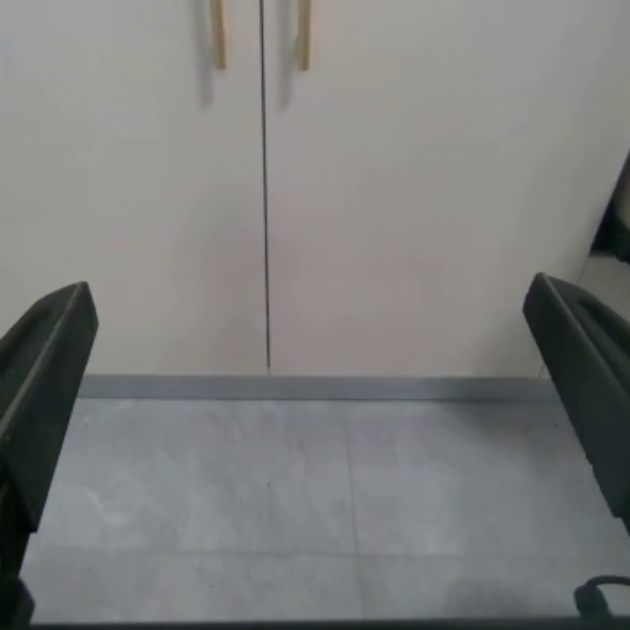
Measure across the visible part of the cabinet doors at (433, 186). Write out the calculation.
Real span ~ 40.0 cm
Endpoints: (267, 186), (613, 186)
Apparent span = 613 - 267 = 346 px
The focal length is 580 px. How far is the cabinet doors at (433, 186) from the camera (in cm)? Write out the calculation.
Distance from the camera = focal length * real span / apparent span = 580 * 40.0 / 346 = 67.1 cm
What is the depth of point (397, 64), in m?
0.572
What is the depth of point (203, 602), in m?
0.742
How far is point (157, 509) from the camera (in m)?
0.844
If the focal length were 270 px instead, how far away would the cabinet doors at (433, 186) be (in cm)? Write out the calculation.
Distance from the camera = focal length * real span / apparent span = 270 * 40.0 / 346 = 31.2 cm
